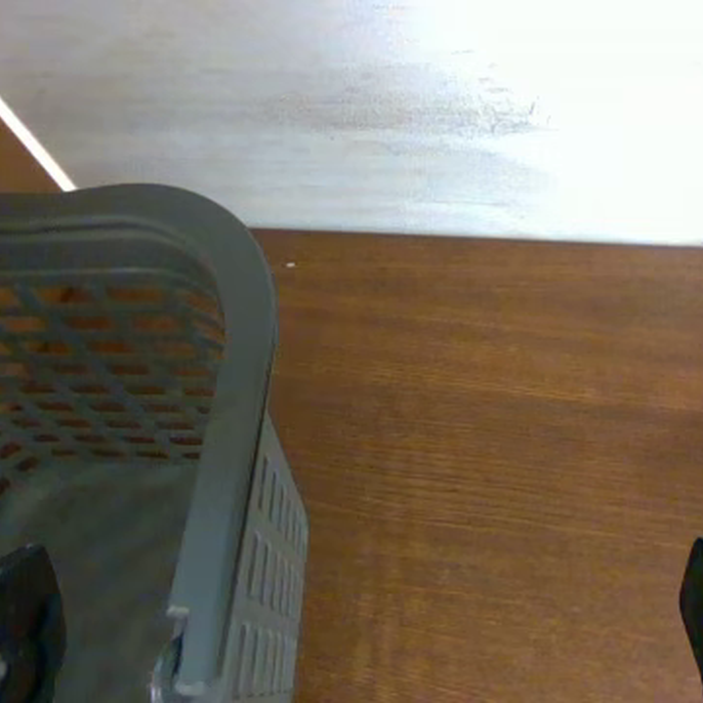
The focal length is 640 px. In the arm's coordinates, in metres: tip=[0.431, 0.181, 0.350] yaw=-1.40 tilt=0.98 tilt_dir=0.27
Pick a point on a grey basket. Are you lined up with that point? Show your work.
Grey basket: pixel (10, 342)
Where the gripper would land if lowered straight down: (455, 681)
Error right in the image ≈ -0.230 m
Error up in the image ≈ 0.160 m
Image right, in the arm's axes = (cos(yaw), sin(yaw)) = (cos(-1.40), sin(-1.40)) = (0.170, -0.985)
Image up, in the arm's axes = (-sin(yaw), cos(yaw)) = (0.985, 0.170)
Move = error right * image right + error up * image up = -0.230 * (0.170, -0.985) + 0.160 * (0.985, 0.170) = (0.118, 0.254) m
Goal = tip + move = (0.431, 0.181) + (0.118, 0.254) = (0.549, 0.435) m
Distance to move = sqrt(0.118^2 + 0.254^2) = 0.280 m
Lined up (within 0.02 m)? 0.280 >= 0.02, so no
